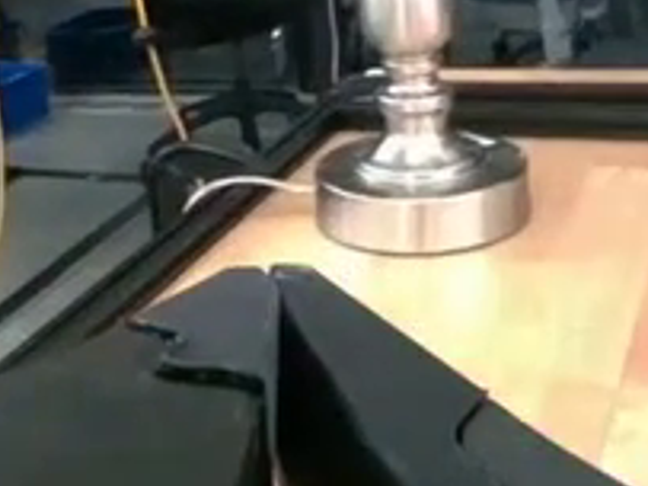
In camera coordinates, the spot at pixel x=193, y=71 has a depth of 3.50 m.
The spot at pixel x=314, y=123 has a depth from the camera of 0.77 m.
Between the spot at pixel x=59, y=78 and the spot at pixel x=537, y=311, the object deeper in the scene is the spot at pixel x=59, y=78.
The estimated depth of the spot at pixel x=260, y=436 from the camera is 0.07 m.
